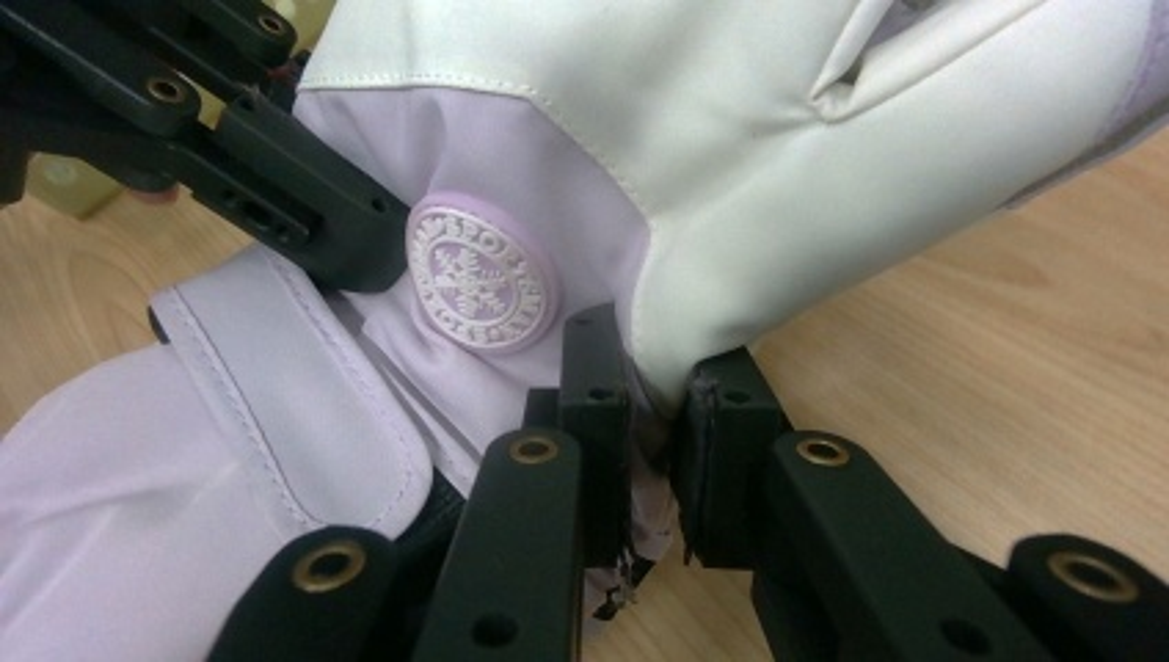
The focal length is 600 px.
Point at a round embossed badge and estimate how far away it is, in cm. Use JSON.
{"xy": [483, 288], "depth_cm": 9.5}
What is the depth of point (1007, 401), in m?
0.174
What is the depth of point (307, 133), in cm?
9.7
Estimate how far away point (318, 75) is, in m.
0.095
